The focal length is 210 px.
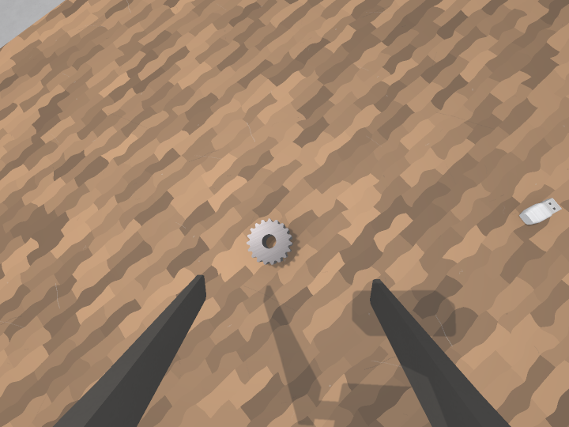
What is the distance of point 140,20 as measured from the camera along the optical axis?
0.282 meters

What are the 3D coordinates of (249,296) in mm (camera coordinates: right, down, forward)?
(-35, 81, 202)

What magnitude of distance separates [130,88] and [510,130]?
439 millimetres

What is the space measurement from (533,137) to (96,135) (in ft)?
1.598

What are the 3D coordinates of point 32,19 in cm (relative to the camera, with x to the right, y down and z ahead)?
(-191.3, -147.0, 155.3)

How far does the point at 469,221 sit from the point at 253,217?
213mm

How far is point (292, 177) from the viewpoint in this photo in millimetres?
221

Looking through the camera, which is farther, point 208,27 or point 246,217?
point 208,27

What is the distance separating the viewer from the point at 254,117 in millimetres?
239

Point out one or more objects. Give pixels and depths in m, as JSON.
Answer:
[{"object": "plug", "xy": [540, 211], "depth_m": 0.186}, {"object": "gear", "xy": [260, 239], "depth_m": 0.188}]

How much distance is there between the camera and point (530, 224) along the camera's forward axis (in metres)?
0.189

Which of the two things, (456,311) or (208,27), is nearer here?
(456,311)

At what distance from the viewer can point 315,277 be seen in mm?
200

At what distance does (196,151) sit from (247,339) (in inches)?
8.16

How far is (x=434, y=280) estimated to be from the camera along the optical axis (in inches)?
7.52

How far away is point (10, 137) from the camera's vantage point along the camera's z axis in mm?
263

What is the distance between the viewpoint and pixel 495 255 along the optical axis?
0.191m

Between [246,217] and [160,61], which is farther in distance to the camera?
[160,61]
